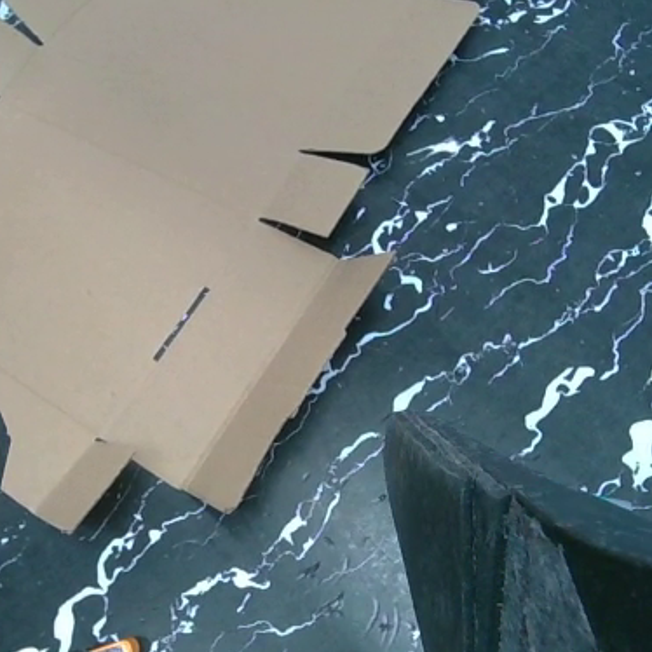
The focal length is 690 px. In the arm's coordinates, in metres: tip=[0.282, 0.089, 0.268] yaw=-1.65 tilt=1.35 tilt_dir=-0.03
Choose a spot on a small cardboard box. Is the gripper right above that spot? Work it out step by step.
Small cardboard box: pixel (53, 253)
Going straight down, the gripper lands at: (285, 586)
Gap right in the image ≈ -0.155 m
Gap up in the image ≈ 0.229 m
Image right, in the arm's axes = (cos(yaw), sin(yaw)) = (cos(-1.65), sin(-1.65)) = (-0.079, -0.997)
Image up, in the arm's axes = (-sin(yaw), cos(yaw)) = (0.997, -0.079)
Move = gap right * image right + gap up * image up = -0.155 * (-0.079, -0.997) + 0.229 * (0.997, -0.079) = (0.241, 0.136) m
Goal = tip + move = (0.282, 0.089) + (0.241, 0.136) = (0.523, 0.225) m
Distance to move = sqrt(0.241^2 + 0.136^2) = 0.277 m
Lined up (within 0.02 m)? 0.277 >= 0.02, so no
